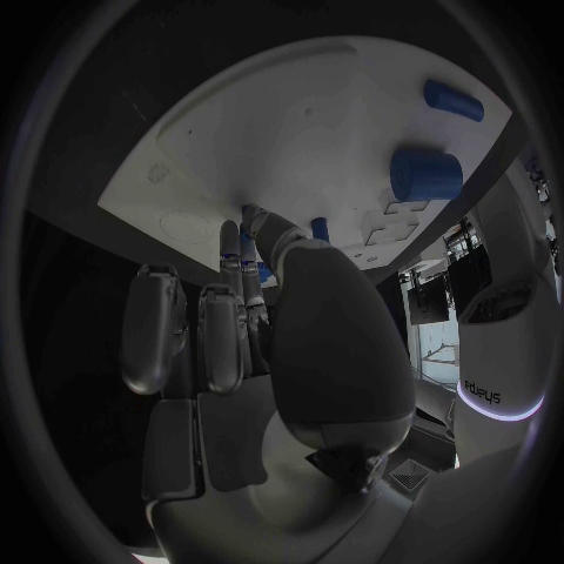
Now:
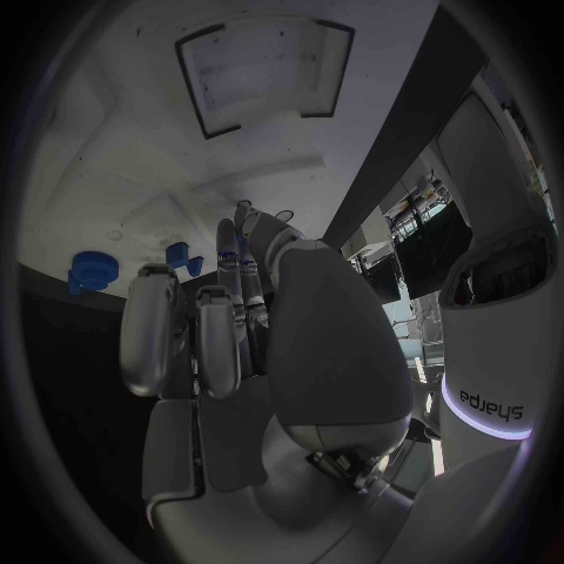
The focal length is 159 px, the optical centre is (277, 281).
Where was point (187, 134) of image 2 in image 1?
[351, 232]
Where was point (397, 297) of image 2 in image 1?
[446, 318]
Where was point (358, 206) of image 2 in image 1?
[413, 249]
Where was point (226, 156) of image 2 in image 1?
[359, 238]
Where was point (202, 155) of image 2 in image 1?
[351, 238]
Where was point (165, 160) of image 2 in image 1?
[337, 238]
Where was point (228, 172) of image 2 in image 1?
[357, 243]
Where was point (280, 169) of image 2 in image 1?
[378, 243]
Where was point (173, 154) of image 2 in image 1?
[341, 237]
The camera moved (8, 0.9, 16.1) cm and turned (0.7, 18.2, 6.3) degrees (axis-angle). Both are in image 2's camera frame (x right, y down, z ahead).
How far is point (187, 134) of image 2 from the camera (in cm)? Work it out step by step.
Match in image 1: (351, 232)
Lens distortion: too large to triangulate
Depth by eye ~ 6.8 cm
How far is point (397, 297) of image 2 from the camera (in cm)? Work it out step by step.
Match in image 1: (446, 318)
Lens distortion: too large to triangulate
Depth by eye ~ 126.7 cm
